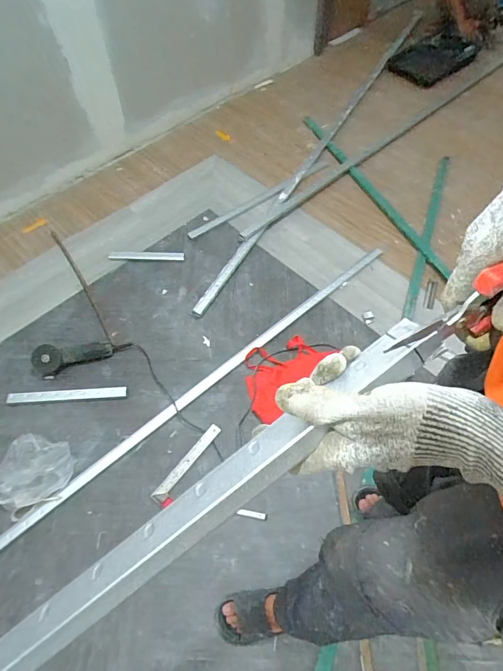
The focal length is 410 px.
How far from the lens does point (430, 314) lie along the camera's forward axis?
166.9cm

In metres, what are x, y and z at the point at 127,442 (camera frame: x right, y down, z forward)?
(-0.435, 0.374, 1.451)

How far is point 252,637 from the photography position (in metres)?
1.109

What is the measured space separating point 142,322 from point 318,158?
130.9 cm

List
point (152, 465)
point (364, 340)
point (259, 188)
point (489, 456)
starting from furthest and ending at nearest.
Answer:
point (259, 188) > point (364, 340) > point (152, 465) > point (489, 456)

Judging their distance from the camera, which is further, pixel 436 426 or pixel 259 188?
pixel 259 188

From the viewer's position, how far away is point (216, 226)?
199.3 centimetres

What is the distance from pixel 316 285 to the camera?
1797mm

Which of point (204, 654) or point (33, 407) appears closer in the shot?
point (204, 654)

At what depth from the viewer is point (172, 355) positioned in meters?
1.647

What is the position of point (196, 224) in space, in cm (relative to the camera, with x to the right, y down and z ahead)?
(-27.0, -54.4, 202.3)

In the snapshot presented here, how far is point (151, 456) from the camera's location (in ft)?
4.676

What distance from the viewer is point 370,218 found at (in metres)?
2.009

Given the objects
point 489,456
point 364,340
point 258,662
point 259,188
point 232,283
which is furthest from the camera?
point 259,188

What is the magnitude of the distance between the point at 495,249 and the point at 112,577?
350 millimetres

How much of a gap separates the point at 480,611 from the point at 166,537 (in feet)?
1.082

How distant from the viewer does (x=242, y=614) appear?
3.710ft

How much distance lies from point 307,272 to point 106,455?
3.599 ft

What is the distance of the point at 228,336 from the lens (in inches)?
66.42

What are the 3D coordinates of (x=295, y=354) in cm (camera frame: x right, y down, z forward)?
(17.2, 7.3, 162.2)

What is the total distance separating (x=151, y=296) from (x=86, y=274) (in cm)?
33.0

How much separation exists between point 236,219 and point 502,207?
1822mm

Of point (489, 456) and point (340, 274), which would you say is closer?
point (489, 456)
